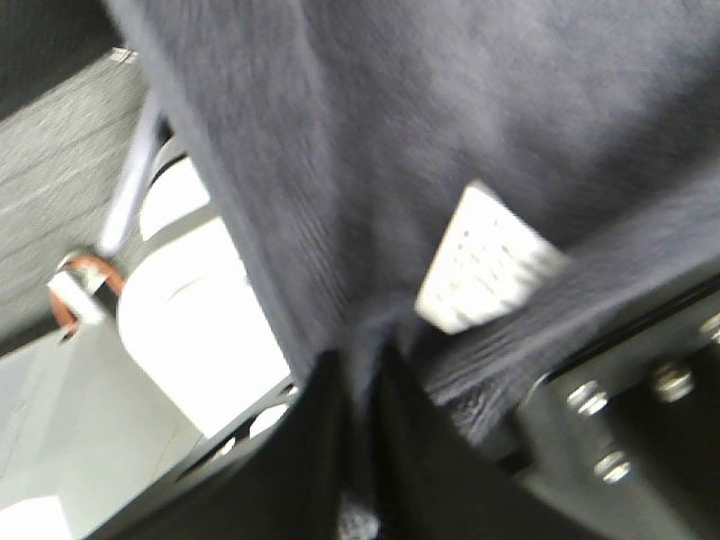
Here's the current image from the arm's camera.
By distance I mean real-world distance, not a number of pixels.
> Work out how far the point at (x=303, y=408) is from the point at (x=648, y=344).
~0.118 metres
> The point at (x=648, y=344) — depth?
Looks like 0.163 metres.
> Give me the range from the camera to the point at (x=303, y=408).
It's 0.091 metres away.
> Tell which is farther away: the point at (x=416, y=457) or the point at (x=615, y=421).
The point at (x=615, y=421) is deeper.
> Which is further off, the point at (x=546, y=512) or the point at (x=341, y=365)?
The point at (x=341, y=365) is farther.
